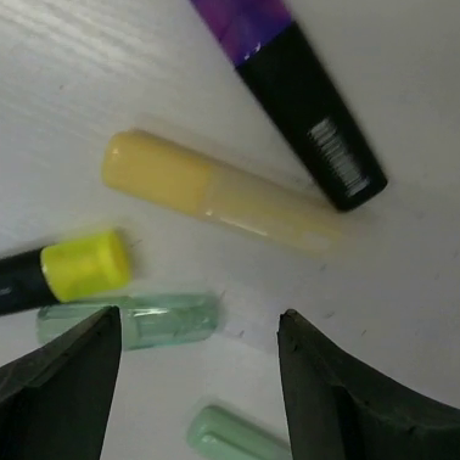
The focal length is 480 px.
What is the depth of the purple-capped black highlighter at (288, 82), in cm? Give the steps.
Physical size ≈ 2.5 cm
Edges: (259, 101), (319, 62)
Size in the image = √((319 − 259)² + (101 − 62)²) = 72 px
Depth = focal length × physical size ÷ size in the image = 480 × 2.5 ÷ 72 = 16.7 cm
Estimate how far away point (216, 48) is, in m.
0.181
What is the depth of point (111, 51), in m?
0.184
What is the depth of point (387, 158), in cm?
19.4
